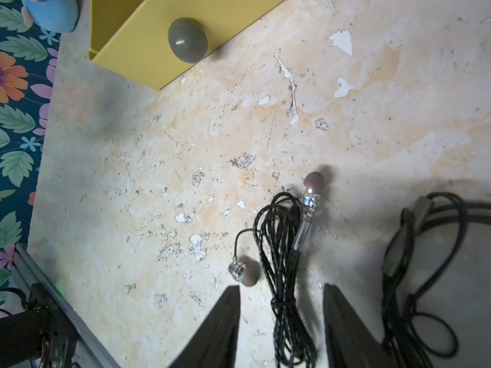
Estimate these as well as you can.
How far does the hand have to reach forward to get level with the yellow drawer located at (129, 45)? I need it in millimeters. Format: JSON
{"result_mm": 138}
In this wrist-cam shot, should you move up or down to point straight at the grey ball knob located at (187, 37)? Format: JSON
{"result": "up"}
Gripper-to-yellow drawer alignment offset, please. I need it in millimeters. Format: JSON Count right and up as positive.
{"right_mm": -124, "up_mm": 105}
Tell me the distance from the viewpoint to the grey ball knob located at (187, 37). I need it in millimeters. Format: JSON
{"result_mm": 151}
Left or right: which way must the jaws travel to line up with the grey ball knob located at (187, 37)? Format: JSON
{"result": "left"}
